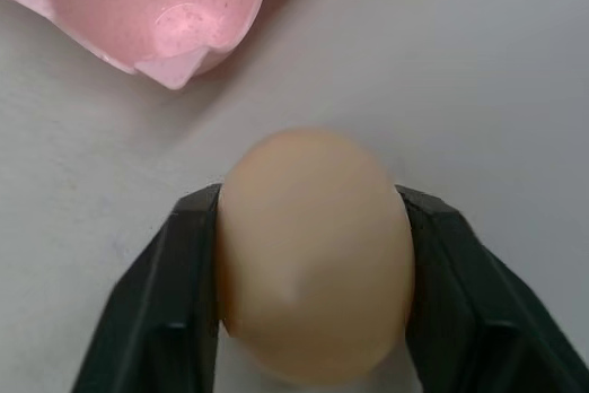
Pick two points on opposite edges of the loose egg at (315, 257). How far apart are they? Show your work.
Physical size ~ 4.7 cm
Edge pixels: (315, 129), (315, 384)
Size in pixels = 384 - 129 = 255 px
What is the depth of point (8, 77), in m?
0.120
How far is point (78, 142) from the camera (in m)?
0.113
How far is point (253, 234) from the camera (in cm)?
7.7
